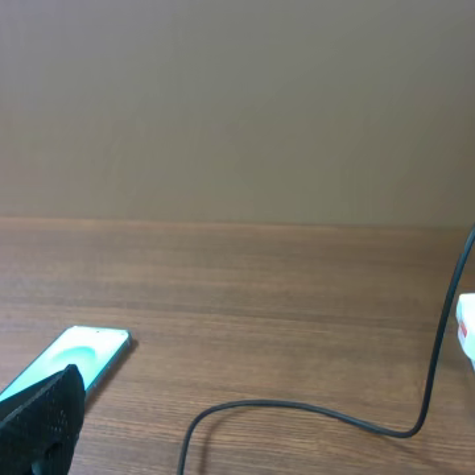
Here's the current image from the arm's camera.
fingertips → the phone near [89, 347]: 34.5 cm.
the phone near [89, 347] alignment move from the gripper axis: 18.3 cm to the left, 17.8 cm down.
